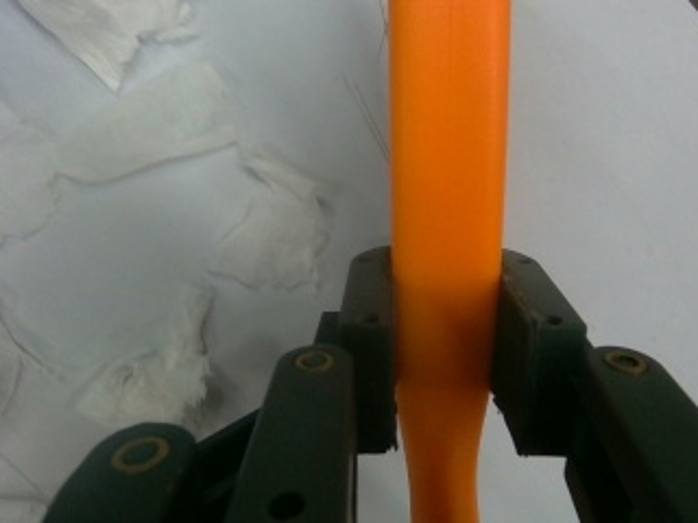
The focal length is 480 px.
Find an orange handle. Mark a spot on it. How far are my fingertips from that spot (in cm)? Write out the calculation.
Where the fingertips would meet: at (435, 288), depth ~ 11.2 cm
Orange handle: at (448, 33), depth ~ 8.1 cm
Forward = object depth - fingertip depth = 8.1 - 11.2 = -3.1 cm
Right of the fingertips ~ 0.0 cm
Down from the fingertips ~ -4.5 cm
Total distance = sqrt(forward**2 + right**2 + down**2) = sqrt((-3.1)**2 + 0.0**2 + (-4.5)**2) = 5.5 cm
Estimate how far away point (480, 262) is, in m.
0.090
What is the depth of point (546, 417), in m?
0.078
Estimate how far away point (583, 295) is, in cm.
18.0
